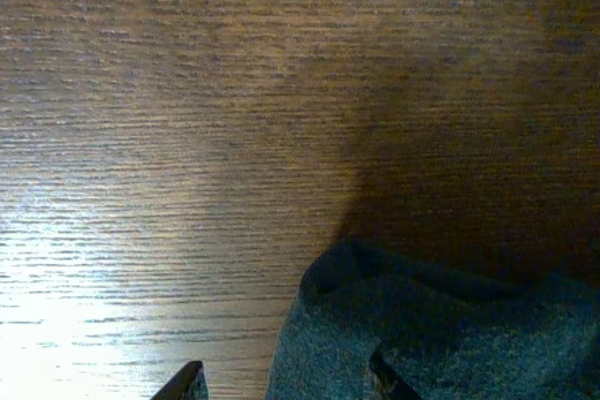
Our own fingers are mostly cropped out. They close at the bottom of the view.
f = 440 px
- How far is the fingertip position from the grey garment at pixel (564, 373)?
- 8.5 centimetres.
